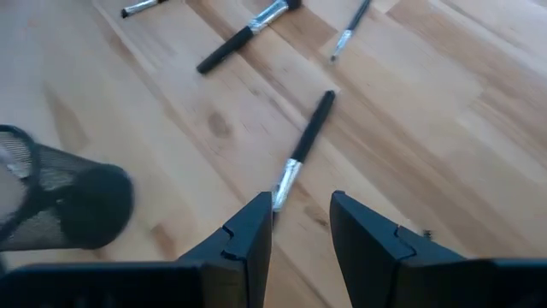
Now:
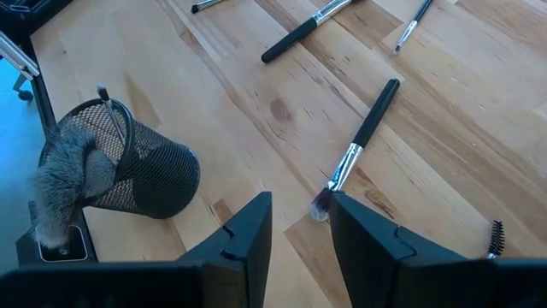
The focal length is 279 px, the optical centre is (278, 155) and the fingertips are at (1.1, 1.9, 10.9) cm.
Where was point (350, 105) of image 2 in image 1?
[288, 118]
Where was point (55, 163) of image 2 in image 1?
out of view
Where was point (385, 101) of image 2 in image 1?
[322, 113]
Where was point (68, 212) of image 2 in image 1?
out of view
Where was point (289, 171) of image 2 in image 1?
[229, 190]
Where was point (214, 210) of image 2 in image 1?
[152, 235]
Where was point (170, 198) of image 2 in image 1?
[102, 226]
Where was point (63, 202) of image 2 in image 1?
out of view
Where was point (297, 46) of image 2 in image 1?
[233, 56]
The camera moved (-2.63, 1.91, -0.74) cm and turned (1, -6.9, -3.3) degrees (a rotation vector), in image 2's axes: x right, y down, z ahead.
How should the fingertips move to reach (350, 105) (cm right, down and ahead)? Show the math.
Same point in image 1: (288, 118)
Lens distortion: small
With the camera's turn undone = (288, 118) rotated by (-1, 6.9, 3.3) degrees = (324, 124)
Parallax in x = 324 - 350 = -26 px
Pixels from centre = 324 - 278 = 46 px
Depth = (focal length * move right - pixels from centre * move ahead) / parallax = (279 * (-2.63) - 46 * (-0.74)) / (-26) = (-733.77 - (-34.04)) / (-26) = -699.73 / (-26) = 26.9 cm
Right of the camera = (x - centre x) * depth / focal length = (350 - 278) * 26.9 / 279 = 6.9 cm
Down from the camera = (y - centre y) * depth / focal length = (105 - 155) * 26.9 / 279 = -4.8 cm
From the fingertips = (right, down, depth) - fingertips = (6.9, -4.8, 26.9) - (1.1, 1.9, 10.9) = (5.8, -6.7, 16.0) cm
Would the fingertips close on that exact spot? no
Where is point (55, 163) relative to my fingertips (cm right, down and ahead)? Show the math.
Same point in image 1: out of view, so can't triangulate
Estimated depth ~ 18.3 cm
Right of the camera ~ -14.9 cm
Down from the camera ~ 0.6 cm
From the fingertips = (right, down, depth) - fingertips = (-14.9, 0.6, 18.3) - (1.1, 1.9, 10.9) = (-16.0, -1.3, 7.4) cm
Would the fingertips close on that exact spot? no
